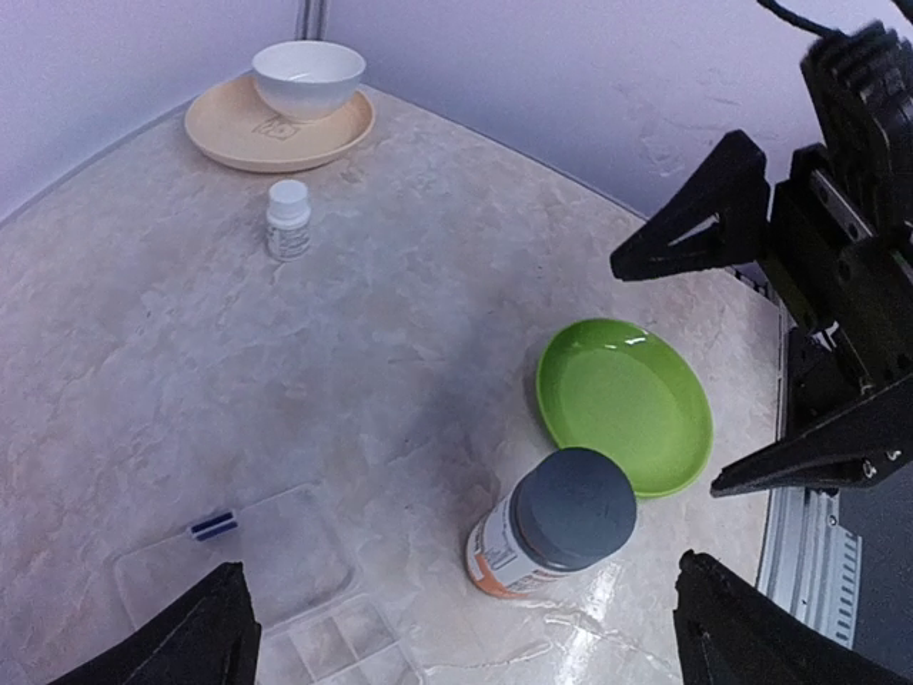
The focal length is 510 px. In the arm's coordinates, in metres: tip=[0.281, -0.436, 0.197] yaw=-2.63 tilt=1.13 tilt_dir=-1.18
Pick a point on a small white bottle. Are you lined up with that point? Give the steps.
Small white bottle: at (290, 199)
Going straight down, the gripper lands at: (382, 644)
Offset right in the picture ≈ -0.092 m
Offset up in the picture ≈ 0.272 m
Picture right, in the arm's axes = (cos(yaw), sin(yaw)) = (cos(-2.63), sin(-2.63)) = (-0.872, -0.490)
Picture up, in the arm's axes = (-sin(yaw), cos(yaw)) = (0.490, -0.872)
Move = offset right × picture right + offset up × picture up = -0.092 × (-0.872, -0.490) + 0.272 × (0.490, -0.872) = (0.214, -0.192) m
New position = tip + move = (0.281, -0.436) + (0.214, -0.192) = (0.495, -0.628) m
Length of the move = √(0.214² + (-0.192)²) = 0.288 m
Lined up (within 0.02 m)? 0.288 ≥ 0.02, so no
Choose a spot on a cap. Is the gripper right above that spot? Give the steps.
Cap: at (575, 505)
Going straight down, the gripper lands at: (382, 644)
Offset right in the picture ≈ 0.068 m
Offset up in the picture ≈ 0.050 m
Picture right, in the arm's axes = (cos(yaw), sin(yaw)) = (cos(-2.63), sin(-2.63)) = (-0.872, -0.490)
Picture up, in the arm's axes = (-sin(yaw), cos(yaw)) = (0.490, -0.872)
Move = offset right × picture right + offset up × picture up = 0.068 × (-0.872, -0.490) + 0.050 × (0.490, -0.872) = (-0.035, -0.077) m
New position = tip + move = (0.281, -0.436) + (-0.035, -0.077) = (0.246, -0.513) m
Length of the move = √((-0.035)² + (-0.077)²) = 0.085 m
Lined up (within 0.02 m)? 0.085 ≥ 0.02, so no
